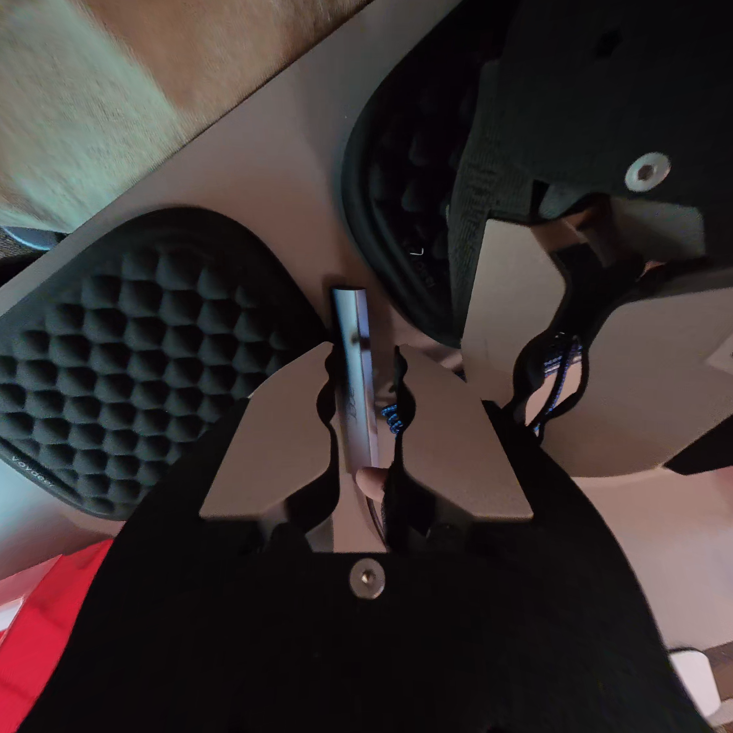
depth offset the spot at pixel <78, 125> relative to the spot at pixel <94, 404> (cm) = -3.1
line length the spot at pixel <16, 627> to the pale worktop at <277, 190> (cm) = 24.1
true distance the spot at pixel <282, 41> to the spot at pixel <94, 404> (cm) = 18.0
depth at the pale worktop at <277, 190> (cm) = 13.7
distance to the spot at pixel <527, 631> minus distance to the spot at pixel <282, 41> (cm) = -7.4
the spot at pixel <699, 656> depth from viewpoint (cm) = 30.0
